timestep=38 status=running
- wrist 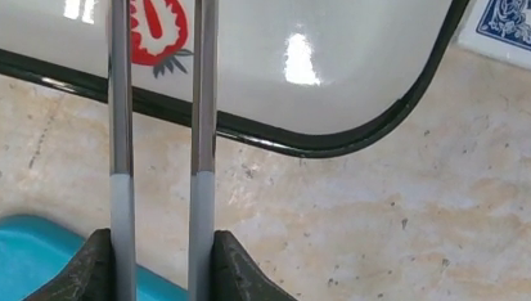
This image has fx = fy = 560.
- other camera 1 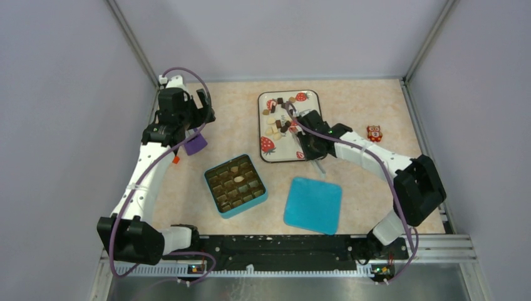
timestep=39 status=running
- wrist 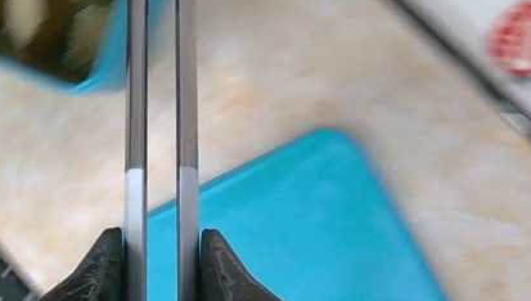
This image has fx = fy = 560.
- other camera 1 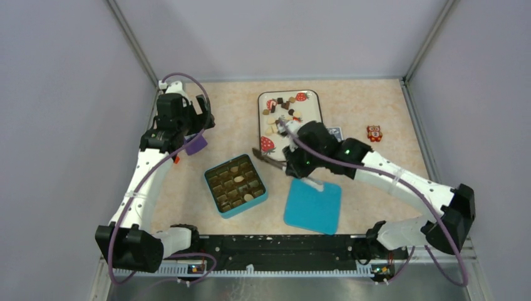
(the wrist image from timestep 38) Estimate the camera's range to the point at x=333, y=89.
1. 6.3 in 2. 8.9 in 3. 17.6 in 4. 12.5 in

2

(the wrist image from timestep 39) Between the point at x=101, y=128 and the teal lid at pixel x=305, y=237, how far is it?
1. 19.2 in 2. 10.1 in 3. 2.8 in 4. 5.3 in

4

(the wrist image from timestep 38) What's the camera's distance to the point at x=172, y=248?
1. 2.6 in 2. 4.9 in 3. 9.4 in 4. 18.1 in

3

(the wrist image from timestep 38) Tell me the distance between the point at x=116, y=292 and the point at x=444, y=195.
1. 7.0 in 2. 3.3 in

1

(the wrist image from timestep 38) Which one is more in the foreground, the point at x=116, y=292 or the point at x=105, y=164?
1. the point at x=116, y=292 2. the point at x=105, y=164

1

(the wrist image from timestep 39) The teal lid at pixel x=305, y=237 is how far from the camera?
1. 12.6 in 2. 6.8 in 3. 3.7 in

1

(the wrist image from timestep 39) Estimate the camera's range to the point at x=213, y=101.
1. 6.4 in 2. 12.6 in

2

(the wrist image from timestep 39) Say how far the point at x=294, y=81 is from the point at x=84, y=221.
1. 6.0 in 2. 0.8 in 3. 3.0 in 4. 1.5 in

1

